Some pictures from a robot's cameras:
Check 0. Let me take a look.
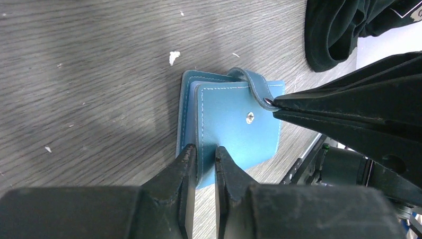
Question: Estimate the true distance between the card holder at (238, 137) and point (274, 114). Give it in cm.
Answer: 3.0

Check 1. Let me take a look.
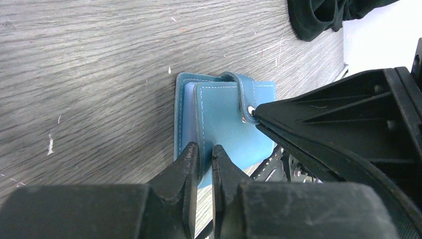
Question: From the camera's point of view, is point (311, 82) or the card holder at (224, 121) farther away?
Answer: point (311, 82)

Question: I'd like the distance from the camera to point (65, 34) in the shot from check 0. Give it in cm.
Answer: 9.6

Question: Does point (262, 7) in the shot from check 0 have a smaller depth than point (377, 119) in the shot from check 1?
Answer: no

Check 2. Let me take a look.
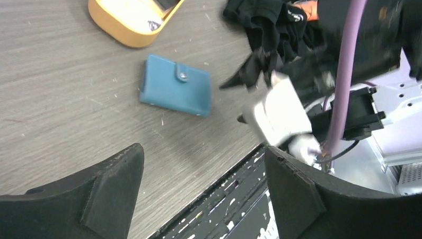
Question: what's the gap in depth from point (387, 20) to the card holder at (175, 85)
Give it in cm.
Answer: 15.0

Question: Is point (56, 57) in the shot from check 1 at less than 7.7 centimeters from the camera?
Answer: no

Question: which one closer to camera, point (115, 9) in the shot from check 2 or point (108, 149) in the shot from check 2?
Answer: point (108, 149) in the shot from check 2

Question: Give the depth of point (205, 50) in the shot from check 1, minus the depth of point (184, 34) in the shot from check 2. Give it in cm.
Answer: -23.3

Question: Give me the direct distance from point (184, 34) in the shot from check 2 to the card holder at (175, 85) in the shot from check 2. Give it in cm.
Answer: 12.8

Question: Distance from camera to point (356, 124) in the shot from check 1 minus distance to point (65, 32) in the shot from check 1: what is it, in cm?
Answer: 2.2

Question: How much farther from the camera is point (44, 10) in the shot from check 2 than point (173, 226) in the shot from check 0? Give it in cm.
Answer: 22.7

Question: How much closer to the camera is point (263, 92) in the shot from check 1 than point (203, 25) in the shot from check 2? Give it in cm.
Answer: 25.7

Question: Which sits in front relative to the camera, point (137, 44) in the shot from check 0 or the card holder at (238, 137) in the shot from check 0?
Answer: point (137, 44) in the shot from check 0

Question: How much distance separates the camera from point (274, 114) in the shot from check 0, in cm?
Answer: 15.8

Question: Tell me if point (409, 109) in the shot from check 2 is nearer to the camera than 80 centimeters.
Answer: yes

